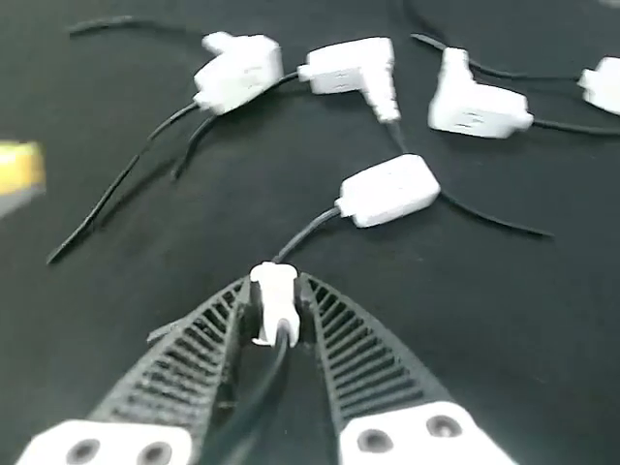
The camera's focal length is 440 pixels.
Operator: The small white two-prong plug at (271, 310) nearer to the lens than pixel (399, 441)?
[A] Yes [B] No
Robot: B
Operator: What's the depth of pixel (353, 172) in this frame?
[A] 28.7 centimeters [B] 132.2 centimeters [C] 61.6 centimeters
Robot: A
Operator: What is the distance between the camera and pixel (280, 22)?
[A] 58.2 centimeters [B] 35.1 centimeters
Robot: B
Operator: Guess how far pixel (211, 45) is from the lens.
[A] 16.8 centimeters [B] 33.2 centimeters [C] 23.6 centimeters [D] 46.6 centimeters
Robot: B
